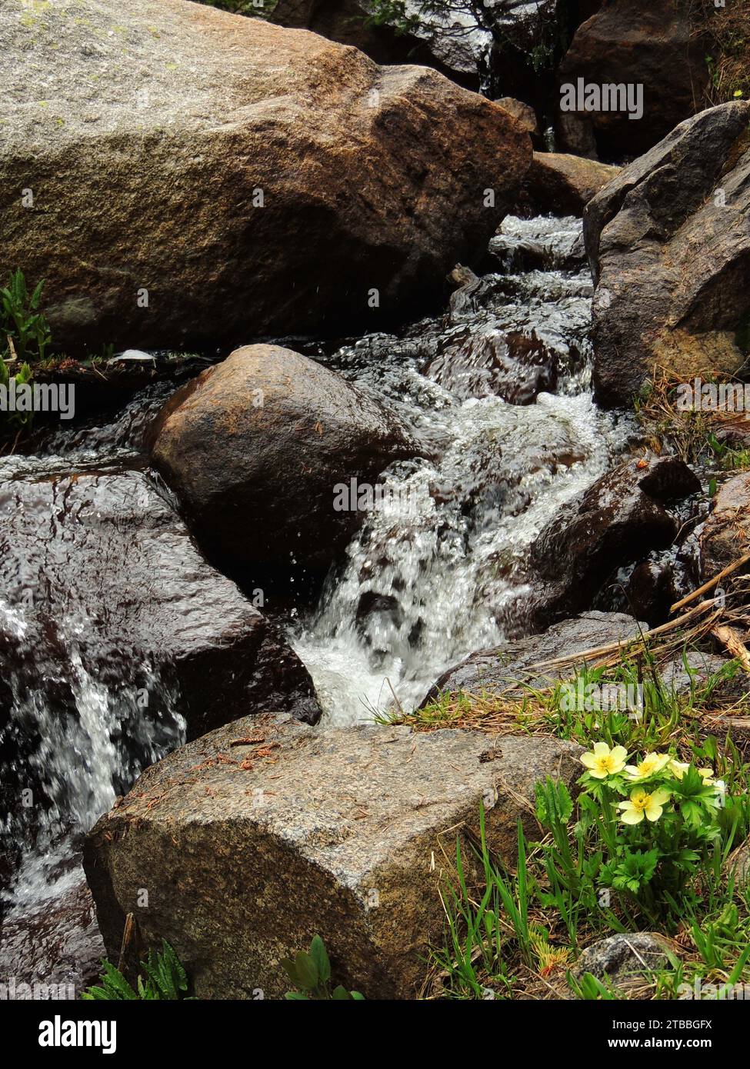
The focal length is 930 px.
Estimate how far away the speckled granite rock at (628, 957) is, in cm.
201.6
